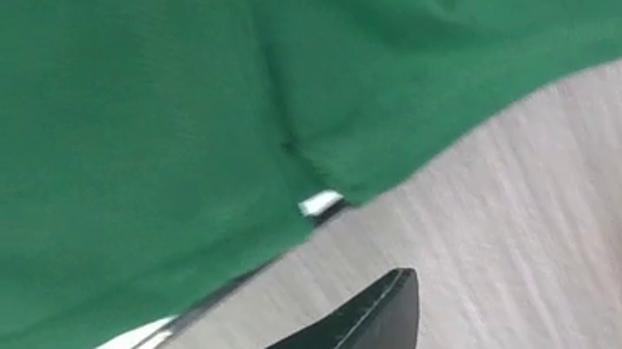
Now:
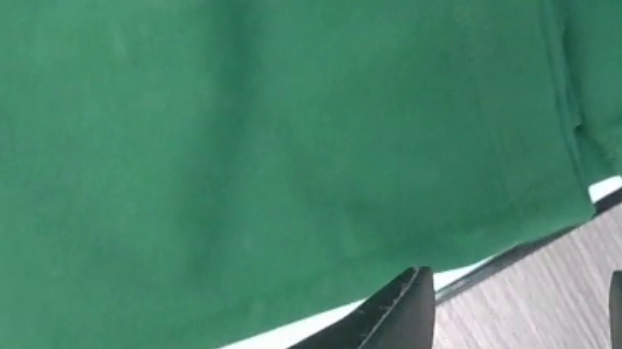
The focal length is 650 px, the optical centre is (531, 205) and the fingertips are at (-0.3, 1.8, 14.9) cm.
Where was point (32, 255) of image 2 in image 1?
out of view
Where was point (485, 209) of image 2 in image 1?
[188, 246]
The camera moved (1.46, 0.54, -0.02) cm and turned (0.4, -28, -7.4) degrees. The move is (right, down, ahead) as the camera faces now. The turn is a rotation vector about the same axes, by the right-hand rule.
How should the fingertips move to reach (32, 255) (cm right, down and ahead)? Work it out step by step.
Match in image 1: out of view, so can't triangulate
Depth ≈ 19.5 cm
Right of the camera ≈ -15.2 cm
Down from the camera ≈ 1.5 cm
Offset = (right, down, depth) - fingertips = (-15.2, 1.5, 19.5) - (-0.3, 1.8, 14.9) = (-14.9, -0.3, 4.6) cm
If I closed now, would that point be between the fingertips? no
